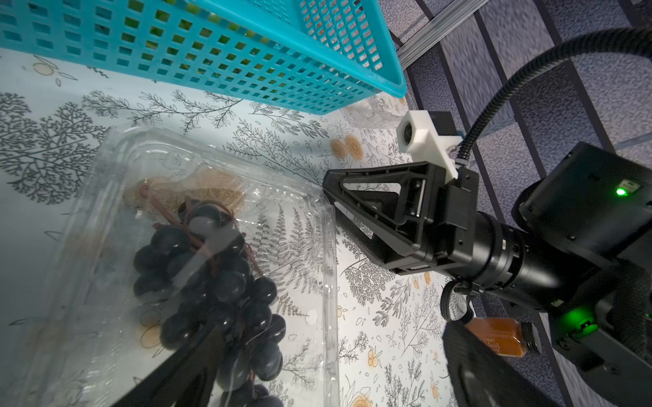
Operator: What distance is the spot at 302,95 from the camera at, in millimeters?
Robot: Roughly 234 mm from the viewpoint.
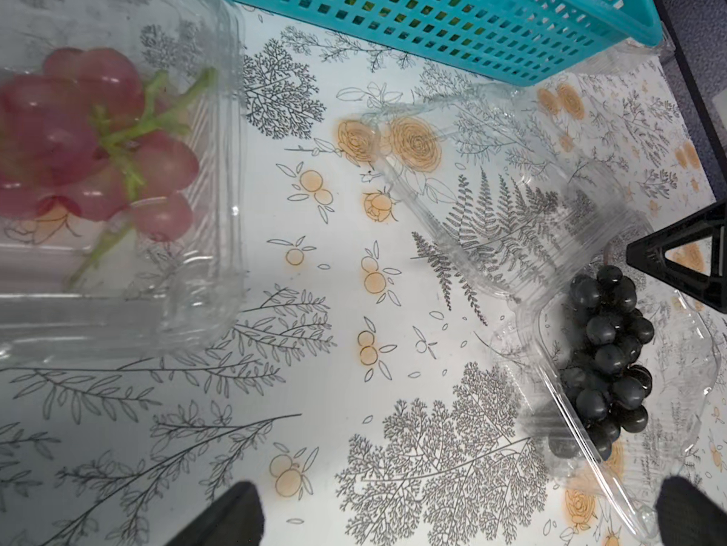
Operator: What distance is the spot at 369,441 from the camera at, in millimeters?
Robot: Roughly 201 mm from the viewpoint.
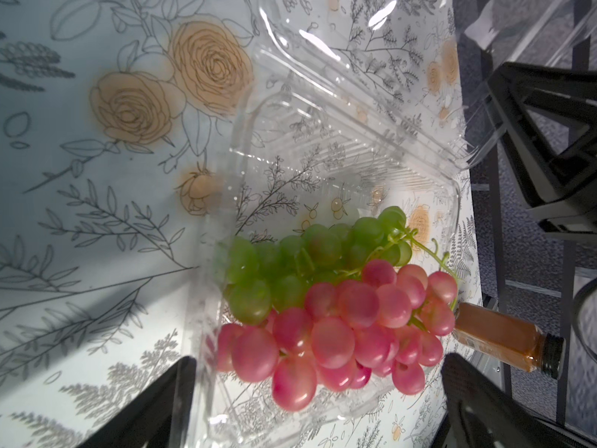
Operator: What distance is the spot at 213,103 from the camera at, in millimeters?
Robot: Roughly 125 mm from the viewpoint.
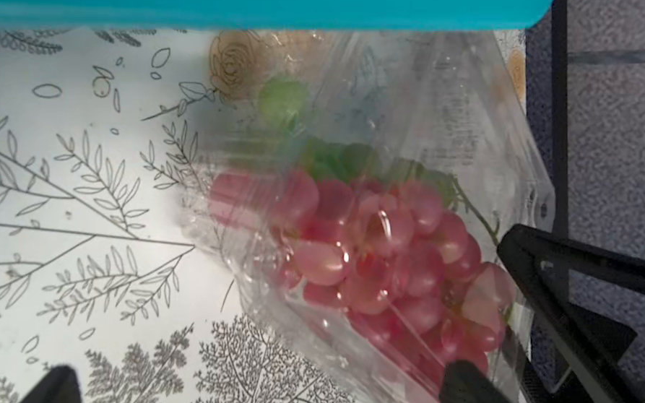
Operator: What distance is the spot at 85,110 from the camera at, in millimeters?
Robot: Roughly 139 mm from the viewpoint.
